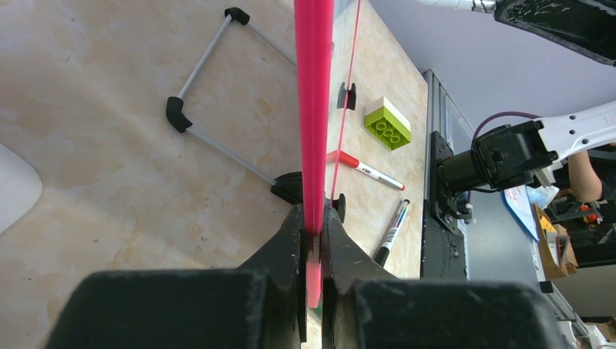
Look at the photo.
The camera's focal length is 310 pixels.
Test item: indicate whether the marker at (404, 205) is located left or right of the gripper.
right

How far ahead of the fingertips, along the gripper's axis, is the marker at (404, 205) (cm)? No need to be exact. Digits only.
15

